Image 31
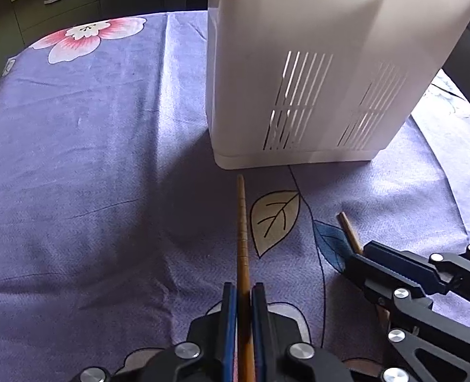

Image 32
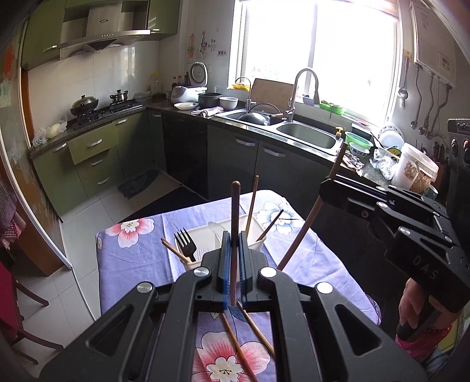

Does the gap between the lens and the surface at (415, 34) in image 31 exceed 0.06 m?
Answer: yes
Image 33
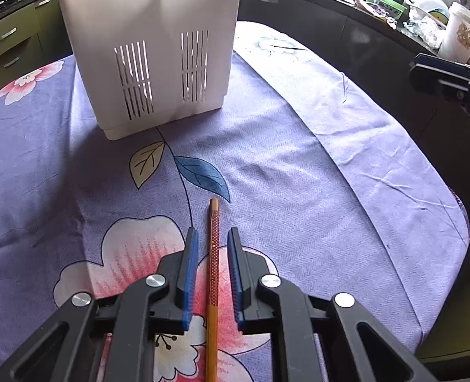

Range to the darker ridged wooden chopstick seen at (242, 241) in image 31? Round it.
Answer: 0.14 m
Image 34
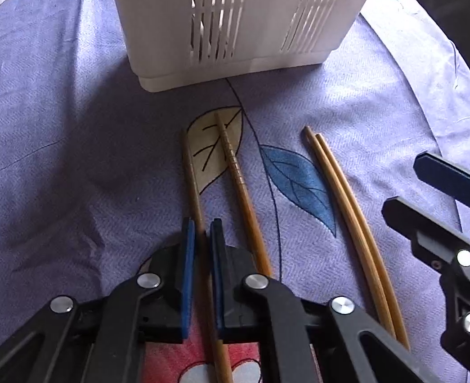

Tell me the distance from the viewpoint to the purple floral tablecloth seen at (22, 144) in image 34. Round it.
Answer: 0.13 m
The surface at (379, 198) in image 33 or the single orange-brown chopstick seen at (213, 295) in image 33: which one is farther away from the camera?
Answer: the surface at (379, 198) in image 33
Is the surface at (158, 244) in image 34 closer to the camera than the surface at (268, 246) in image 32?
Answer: yes
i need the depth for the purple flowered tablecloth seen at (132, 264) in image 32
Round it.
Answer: 0.38 m
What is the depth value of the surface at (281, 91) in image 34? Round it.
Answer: 0.16 m
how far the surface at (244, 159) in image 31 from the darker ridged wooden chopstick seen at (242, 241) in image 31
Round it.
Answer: 0.07 m
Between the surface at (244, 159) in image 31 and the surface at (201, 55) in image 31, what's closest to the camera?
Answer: the surface at (244, 159) in image 31
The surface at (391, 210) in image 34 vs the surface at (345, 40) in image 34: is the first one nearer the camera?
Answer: yes
